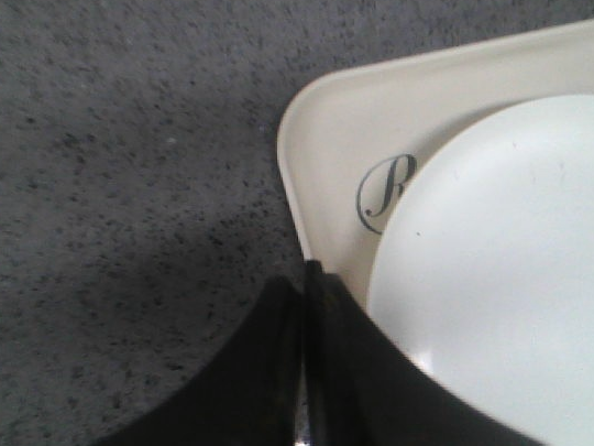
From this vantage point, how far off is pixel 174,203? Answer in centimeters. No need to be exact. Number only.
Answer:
21
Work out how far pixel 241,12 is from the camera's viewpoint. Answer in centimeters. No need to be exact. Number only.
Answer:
23
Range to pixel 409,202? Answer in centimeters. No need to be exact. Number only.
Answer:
21
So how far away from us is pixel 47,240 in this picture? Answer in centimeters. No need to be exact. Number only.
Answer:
21
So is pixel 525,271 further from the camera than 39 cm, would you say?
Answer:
No.
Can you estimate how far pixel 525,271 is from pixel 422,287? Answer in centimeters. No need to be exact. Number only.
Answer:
4
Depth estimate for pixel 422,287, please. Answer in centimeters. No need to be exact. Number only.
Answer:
22
